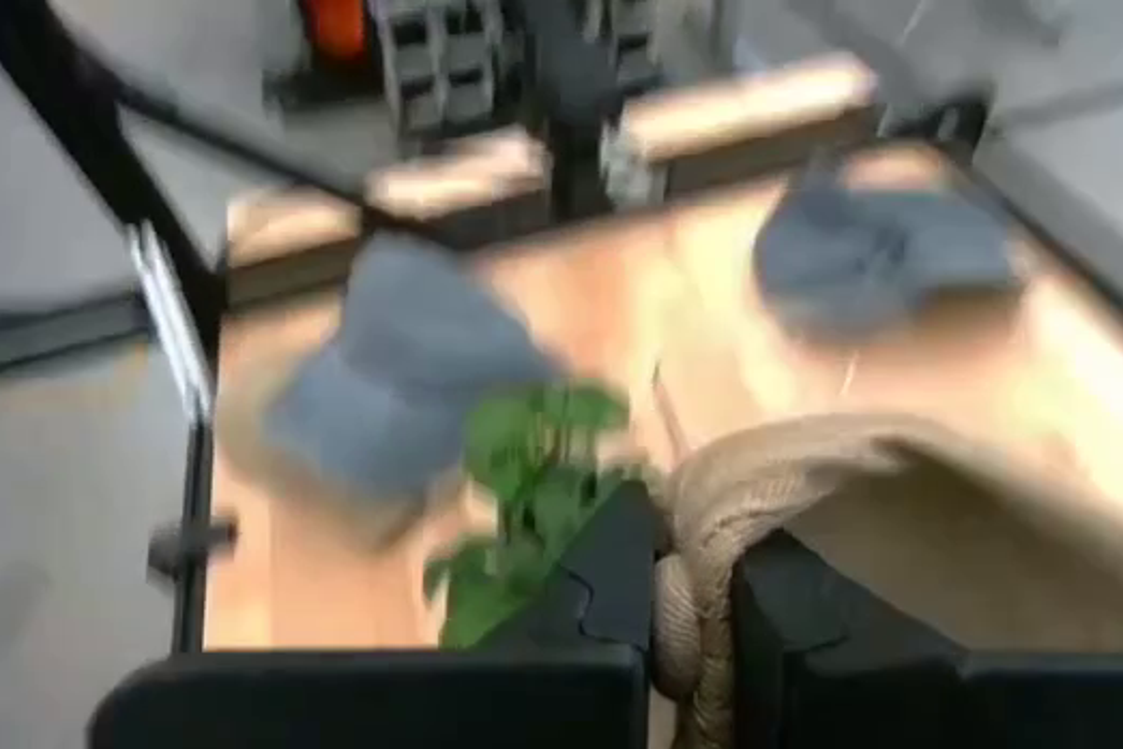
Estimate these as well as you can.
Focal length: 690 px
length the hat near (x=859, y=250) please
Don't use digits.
twenty-two centimetres
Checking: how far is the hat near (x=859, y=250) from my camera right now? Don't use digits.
sixty centimetres
